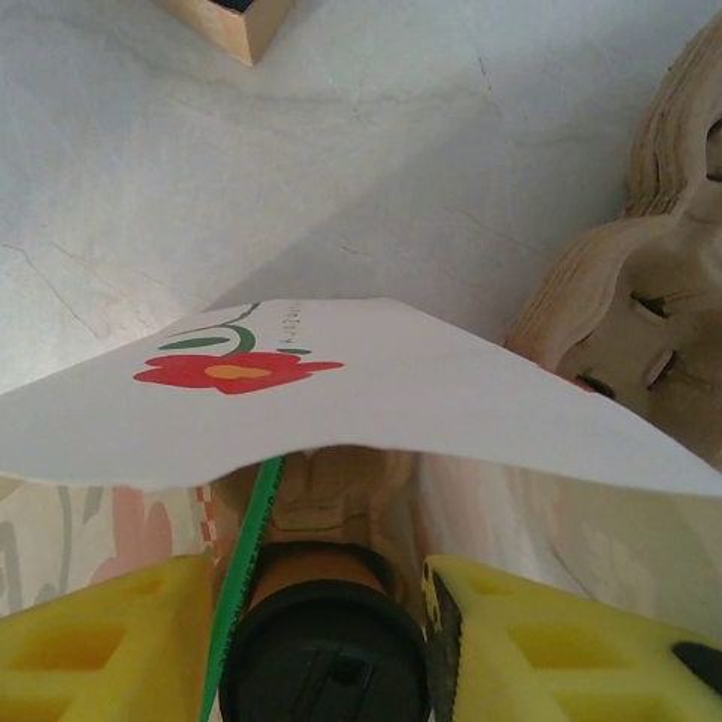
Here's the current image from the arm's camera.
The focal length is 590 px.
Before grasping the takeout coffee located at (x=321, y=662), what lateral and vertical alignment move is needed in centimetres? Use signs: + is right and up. [+0.4, -13.2]
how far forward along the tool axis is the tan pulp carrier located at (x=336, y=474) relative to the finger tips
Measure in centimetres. 18.2
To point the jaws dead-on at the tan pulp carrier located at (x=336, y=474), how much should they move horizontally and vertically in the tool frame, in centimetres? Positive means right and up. [+1.3, -11.5]
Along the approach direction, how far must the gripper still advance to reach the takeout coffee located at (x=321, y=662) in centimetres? 8.6
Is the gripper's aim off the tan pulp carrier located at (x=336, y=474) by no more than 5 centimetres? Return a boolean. false
